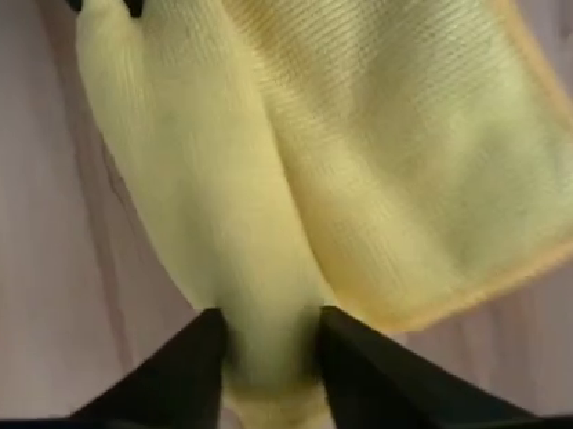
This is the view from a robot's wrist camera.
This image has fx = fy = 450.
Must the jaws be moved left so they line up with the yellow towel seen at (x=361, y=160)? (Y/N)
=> N
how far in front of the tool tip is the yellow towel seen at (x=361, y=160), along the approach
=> It's 1.6cm.
